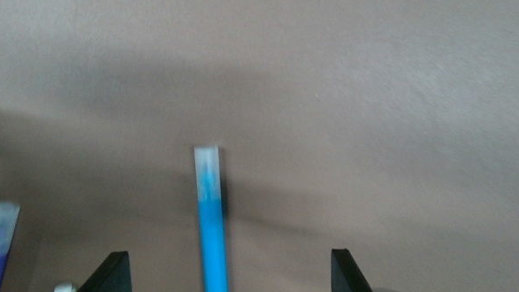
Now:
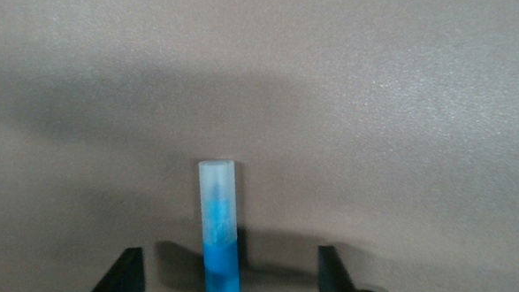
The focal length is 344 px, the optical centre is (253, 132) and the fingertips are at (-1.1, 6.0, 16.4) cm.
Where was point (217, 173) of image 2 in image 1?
[207, 155]
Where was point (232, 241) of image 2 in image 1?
[218, 203]
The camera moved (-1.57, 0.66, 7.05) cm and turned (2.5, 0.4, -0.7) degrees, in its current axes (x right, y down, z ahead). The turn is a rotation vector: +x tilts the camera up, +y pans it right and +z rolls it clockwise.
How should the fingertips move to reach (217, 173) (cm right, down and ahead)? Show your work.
Same point in image 1: (207, 155)
Lens distortion: small
With the camera's turn undone = (207, 155) rotated by (-2.5, -0.4, 0.7) degrees = (204, 170)
Shift in x = 204 - 217 = -13 px
Pixels from centre = 204 - 253 = -49 px
Depth = (focal length × move right - pixels from centre × move ahead) / shift = (344 × (-1.57) - (-49) × 7.05) / (-13) = (-540.08 - (-345.45)) / (-13) = -194.63 / (-13) = 15.0 cm
Right of the camera = (x - centre x) × depth / focal length = (217 - 253) × 15.0 / 344 = -1.6 cm
Down from the camera = (y - centre y) × depth / focal length = (173 - 132) × 15.0 / 344 = 1.8 cm
Offset = (right, down, depth) - fingertips = (-1.6, 1.8, 15.0) - (-1.1, 6.0, 16.4) = (-0.5, -4.2, -1.4) cm
Between the fingers? no
